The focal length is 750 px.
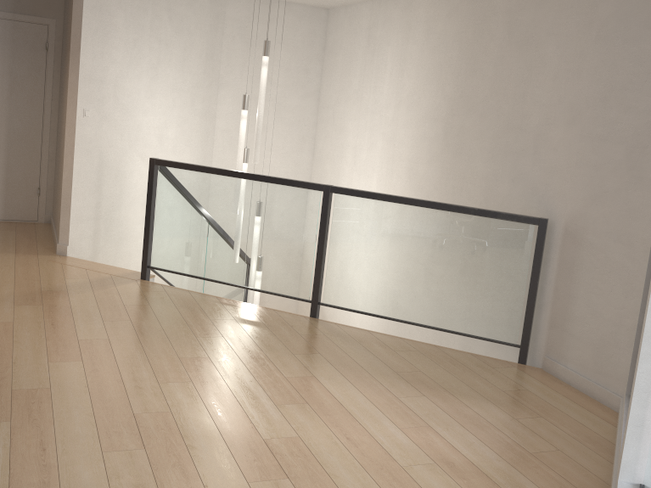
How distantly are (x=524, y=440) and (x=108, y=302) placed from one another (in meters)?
3.12

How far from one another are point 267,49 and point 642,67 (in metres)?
3.49

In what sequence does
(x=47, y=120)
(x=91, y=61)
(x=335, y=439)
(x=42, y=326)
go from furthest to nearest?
(x=47, y=120), (x=91, y=61), (x=42, y=326), (x=335, y=439)

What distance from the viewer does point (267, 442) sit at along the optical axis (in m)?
3.55

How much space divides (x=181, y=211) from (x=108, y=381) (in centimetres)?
220

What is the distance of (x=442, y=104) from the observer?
6.33m

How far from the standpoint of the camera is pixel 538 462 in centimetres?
362

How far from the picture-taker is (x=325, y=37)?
886 centimetres

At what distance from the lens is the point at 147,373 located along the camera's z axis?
4.25m

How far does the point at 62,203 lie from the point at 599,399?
4725 millimetres

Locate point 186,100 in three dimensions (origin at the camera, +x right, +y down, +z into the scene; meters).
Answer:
(-1.47, -1.52, 8.00)

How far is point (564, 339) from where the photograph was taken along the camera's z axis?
15.9ft

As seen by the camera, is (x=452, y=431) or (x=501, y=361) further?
(x=501, y=361)

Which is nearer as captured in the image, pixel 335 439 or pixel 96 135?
pixel 335 439

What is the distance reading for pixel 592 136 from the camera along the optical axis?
4639 millimetres

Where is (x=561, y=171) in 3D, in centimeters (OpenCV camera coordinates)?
(156, -48, 490)

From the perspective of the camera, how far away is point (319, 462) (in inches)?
134

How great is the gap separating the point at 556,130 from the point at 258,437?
2.85 metres

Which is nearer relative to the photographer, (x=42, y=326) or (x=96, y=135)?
(x=42, y=326)

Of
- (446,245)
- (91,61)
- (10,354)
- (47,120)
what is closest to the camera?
(10,354)

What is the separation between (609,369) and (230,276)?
2893mm

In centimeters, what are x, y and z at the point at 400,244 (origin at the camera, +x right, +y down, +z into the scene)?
(53, 0, 534)

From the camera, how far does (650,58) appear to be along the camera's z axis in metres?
4.21
